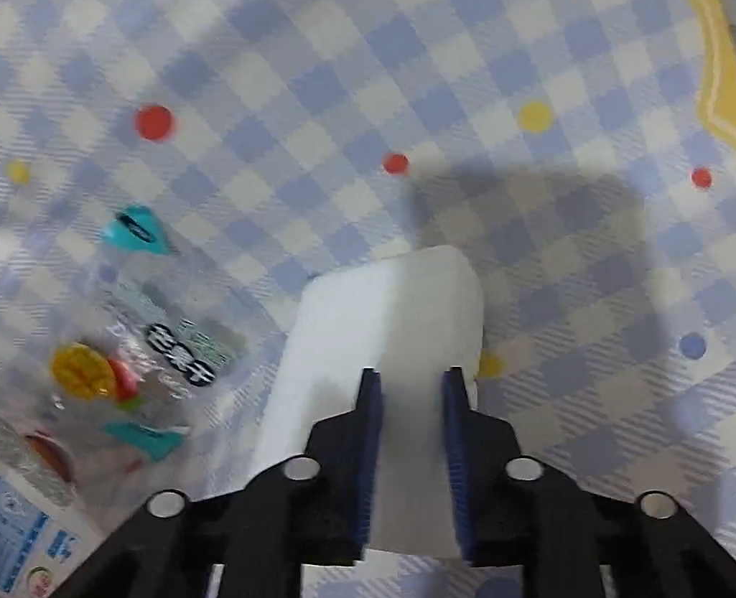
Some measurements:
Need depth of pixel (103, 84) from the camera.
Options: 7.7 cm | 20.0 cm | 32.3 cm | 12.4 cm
12.4 cm
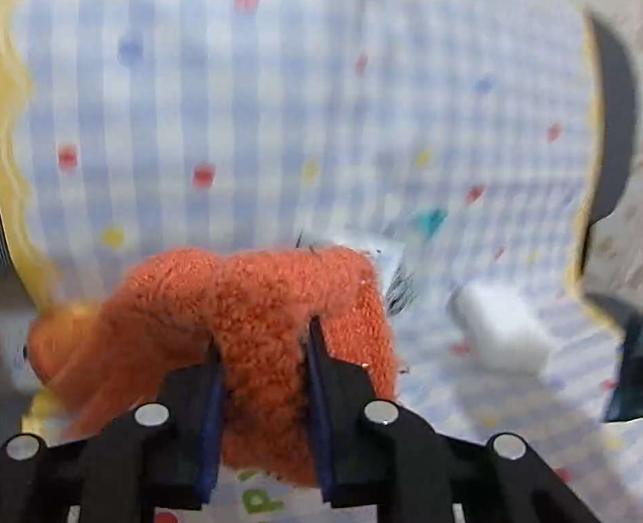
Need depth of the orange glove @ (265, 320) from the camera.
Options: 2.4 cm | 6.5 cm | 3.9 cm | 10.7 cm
10.7 cm
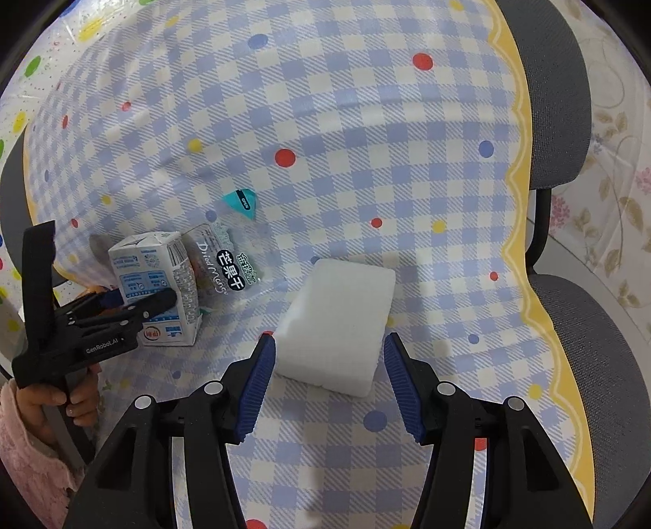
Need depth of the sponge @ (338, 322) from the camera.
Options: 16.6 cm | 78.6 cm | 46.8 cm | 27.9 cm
16.6 cm
